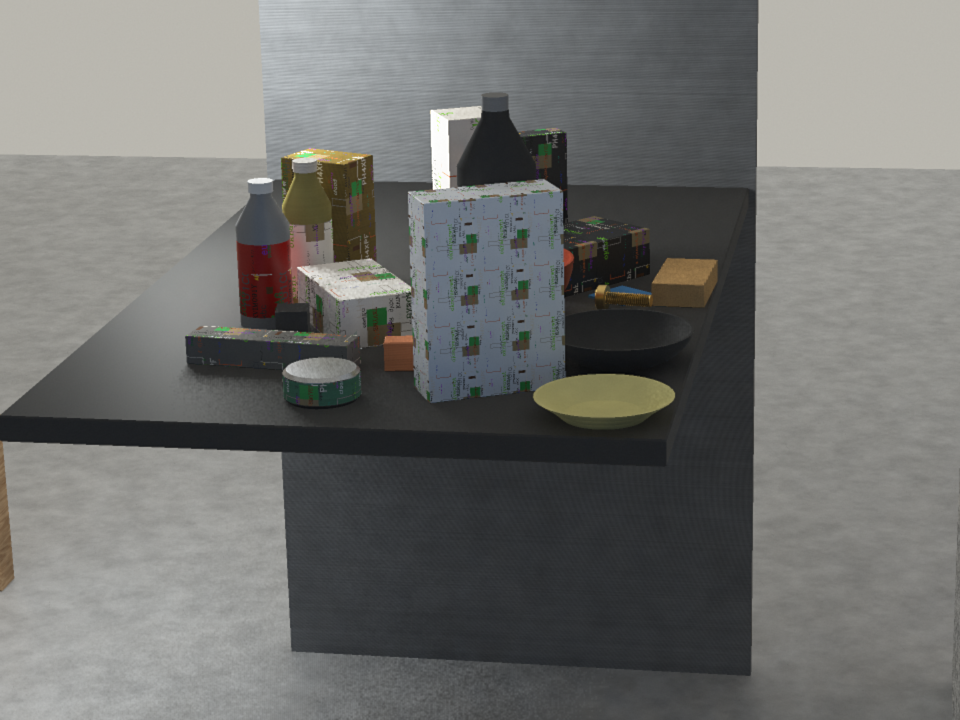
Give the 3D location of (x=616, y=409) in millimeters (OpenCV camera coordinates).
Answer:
(145, 53, 2554)

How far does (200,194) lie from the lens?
7108mm

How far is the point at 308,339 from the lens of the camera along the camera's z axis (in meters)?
2.73

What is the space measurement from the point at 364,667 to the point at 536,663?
0.904ft

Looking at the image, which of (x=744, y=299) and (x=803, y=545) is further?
(x=803, y=545)

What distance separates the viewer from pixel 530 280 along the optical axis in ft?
8.52

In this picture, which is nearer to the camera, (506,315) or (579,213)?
(506,315)

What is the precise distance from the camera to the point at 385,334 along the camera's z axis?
2813 millimetres

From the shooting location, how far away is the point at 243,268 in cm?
287.7

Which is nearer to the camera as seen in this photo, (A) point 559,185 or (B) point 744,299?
(A) point 559,185

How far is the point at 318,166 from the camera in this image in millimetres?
2997

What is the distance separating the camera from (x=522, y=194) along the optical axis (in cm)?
256.7

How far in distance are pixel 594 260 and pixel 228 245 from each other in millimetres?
561

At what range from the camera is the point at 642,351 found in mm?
2642

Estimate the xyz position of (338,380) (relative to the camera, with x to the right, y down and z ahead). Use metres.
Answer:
(-0.152, 0.022, 2.584)

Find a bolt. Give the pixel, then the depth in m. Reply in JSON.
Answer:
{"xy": [620, 298], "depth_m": 2.923}

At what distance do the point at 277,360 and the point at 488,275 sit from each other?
0.30m

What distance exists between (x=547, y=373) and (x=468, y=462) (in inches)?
44.87
